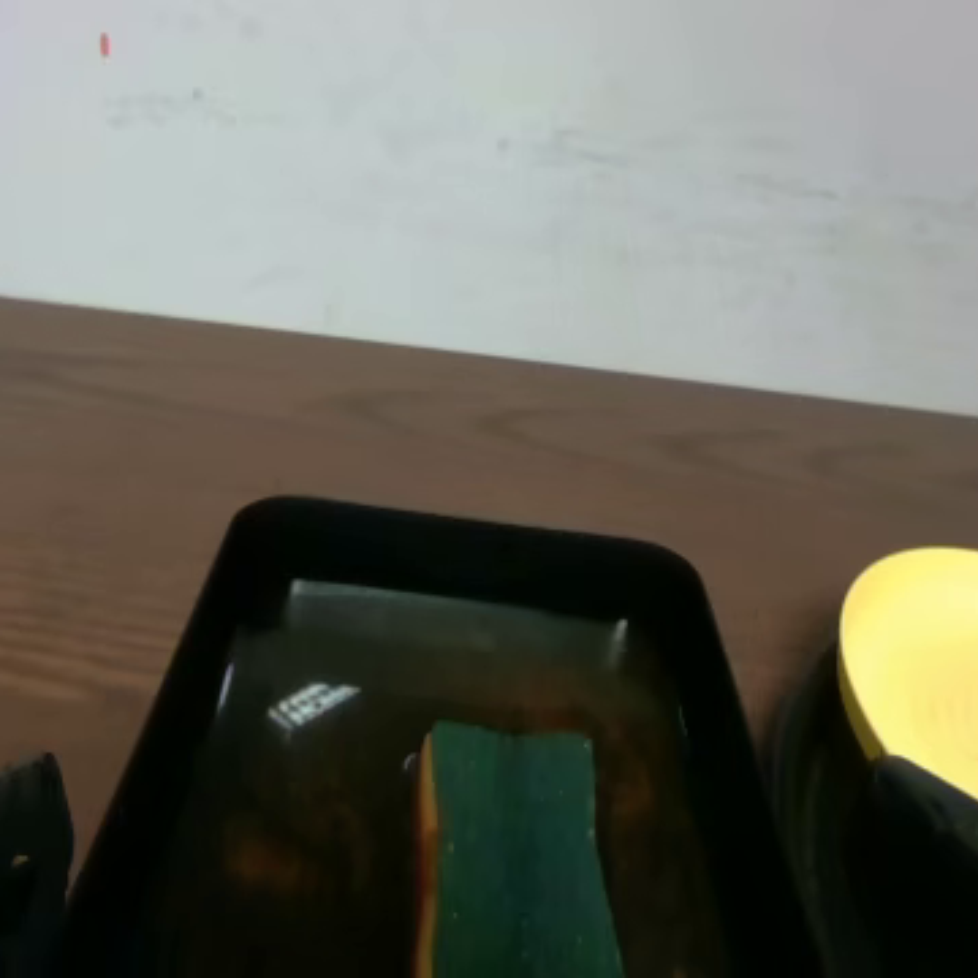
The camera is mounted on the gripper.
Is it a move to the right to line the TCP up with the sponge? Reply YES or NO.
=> YES
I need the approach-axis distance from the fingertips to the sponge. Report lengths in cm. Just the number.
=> 10.2
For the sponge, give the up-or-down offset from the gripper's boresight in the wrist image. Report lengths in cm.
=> down by 12.5
